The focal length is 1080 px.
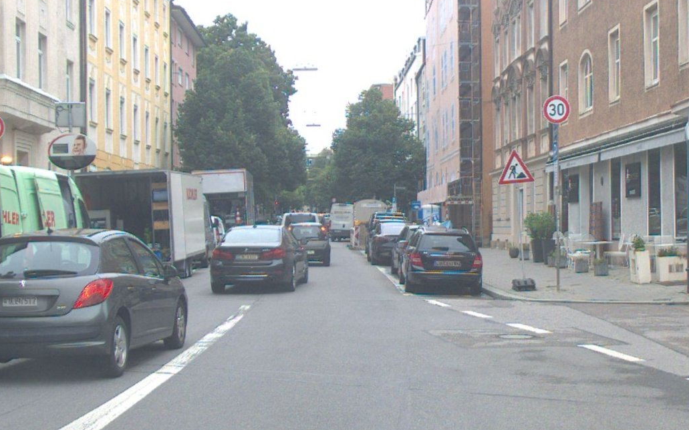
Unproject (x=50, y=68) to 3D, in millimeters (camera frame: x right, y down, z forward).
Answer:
(-10797, -5143, 40528)

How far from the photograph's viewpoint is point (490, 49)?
59.4m

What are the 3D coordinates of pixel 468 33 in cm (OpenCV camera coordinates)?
(762, -1060, 6586)

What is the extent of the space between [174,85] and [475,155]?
24987 millimetres

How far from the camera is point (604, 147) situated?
1280 inches

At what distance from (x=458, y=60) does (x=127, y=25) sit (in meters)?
18.1

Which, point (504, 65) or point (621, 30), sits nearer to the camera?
point (621, 30)

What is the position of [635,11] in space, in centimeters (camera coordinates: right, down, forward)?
(806, -538, 2953)

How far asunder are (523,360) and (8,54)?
89.1 ft

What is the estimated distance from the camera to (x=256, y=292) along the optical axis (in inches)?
958

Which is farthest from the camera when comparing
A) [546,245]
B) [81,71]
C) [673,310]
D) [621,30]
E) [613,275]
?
[81,71]

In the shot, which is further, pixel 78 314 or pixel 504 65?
pixel 504 65

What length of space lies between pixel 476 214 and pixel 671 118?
121 feet

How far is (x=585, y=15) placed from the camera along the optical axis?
3553 centimetres

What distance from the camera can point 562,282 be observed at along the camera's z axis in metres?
25.2

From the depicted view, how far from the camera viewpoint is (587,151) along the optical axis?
35477 mm

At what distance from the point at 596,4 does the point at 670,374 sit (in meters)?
25.0

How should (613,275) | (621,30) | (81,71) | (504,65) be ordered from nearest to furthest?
(613,275), (621,30), (81,71), (504,65)

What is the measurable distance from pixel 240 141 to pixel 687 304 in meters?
50.8

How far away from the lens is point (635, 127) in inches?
1155

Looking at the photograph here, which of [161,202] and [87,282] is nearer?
[87,282]

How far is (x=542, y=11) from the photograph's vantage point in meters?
42.9

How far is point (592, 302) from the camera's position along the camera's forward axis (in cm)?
2052
